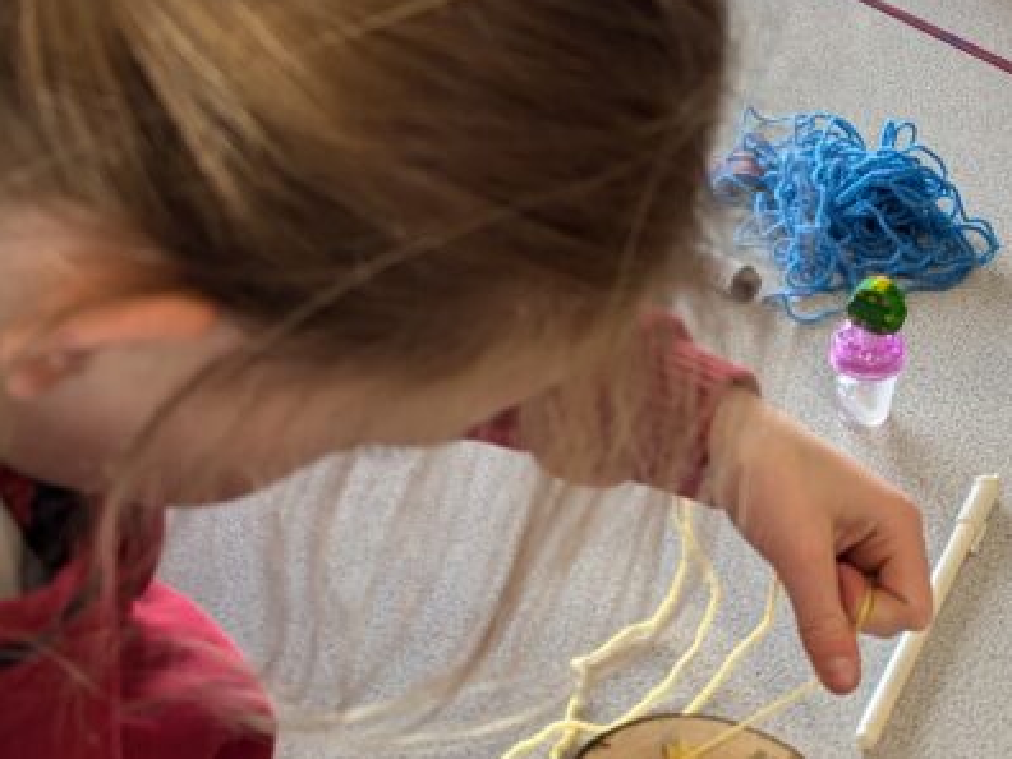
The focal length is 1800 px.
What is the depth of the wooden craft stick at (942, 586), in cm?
80.4
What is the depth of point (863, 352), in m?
0.907
